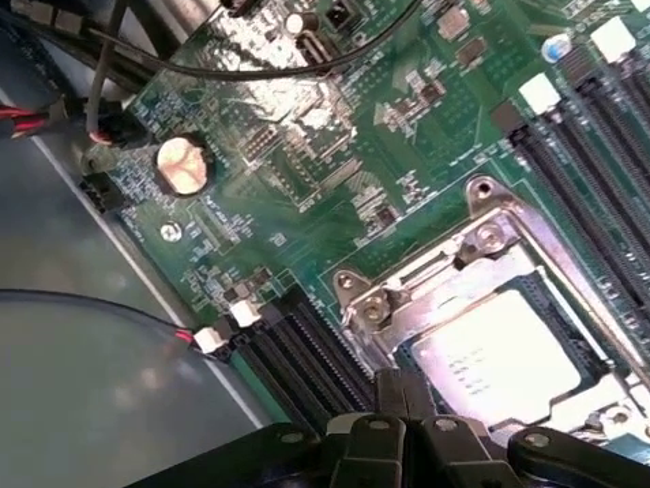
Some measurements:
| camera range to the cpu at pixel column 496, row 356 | 168 mm |
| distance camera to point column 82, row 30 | 150 mm |
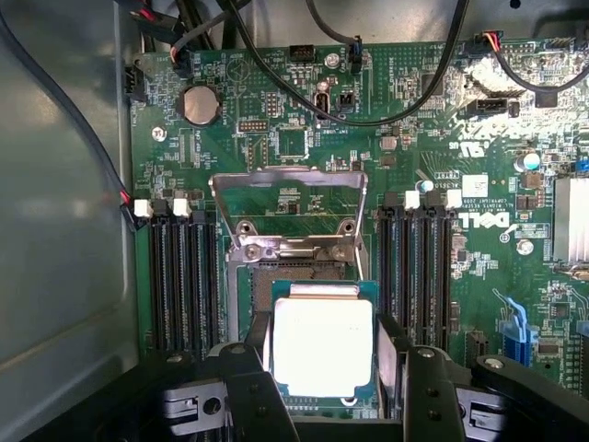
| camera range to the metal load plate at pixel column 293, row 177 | 139 mm |
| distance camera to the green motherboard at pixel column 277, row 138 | 197 mm |
